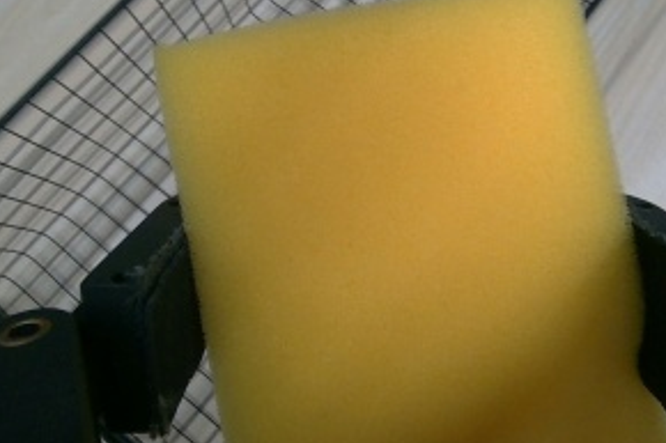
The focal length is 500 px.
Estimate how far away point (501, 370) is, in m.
0.074
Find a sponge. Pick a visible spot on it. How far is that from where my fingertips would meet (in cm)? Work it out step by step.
Where the fingertips would meet: pixel (400, 216), depth ≈ 11.4 cm
Sponge: pixel (400, 242), depth ≈ 7.3 cm
Forward = object depth − fingertip depth = 7.3 − 11.4 = -4.1 cm
Right of the fingertips ≈ -0.3 cm
Down from the fingertips ≈ 0.1 cm
Straight-line distance = √(forward² + right² + down²) = √((-4.1)² + (-0.3)² + 0.1²) = 4.1 cm
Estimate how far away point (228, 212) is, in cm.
7.4
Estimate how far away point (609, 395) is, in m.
0.078
